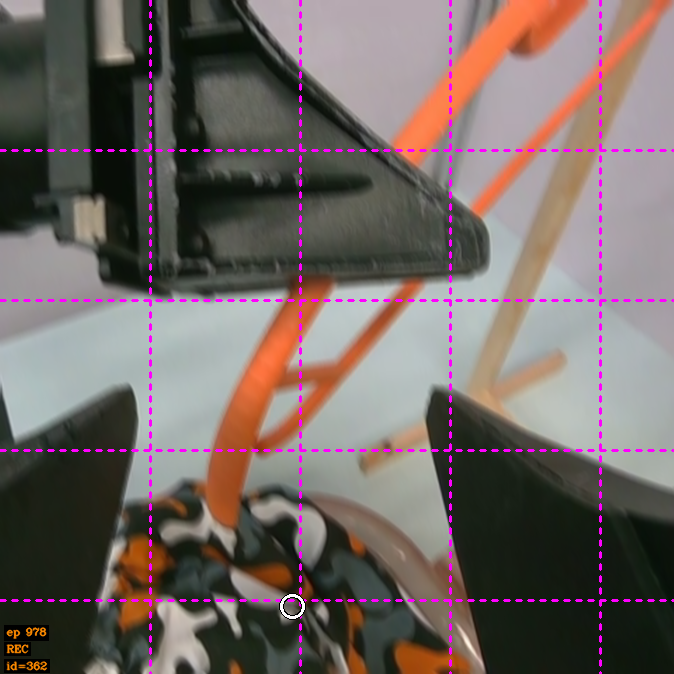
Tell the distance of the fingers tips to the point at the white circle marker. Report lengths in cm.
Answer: Approx. 19.1 cm
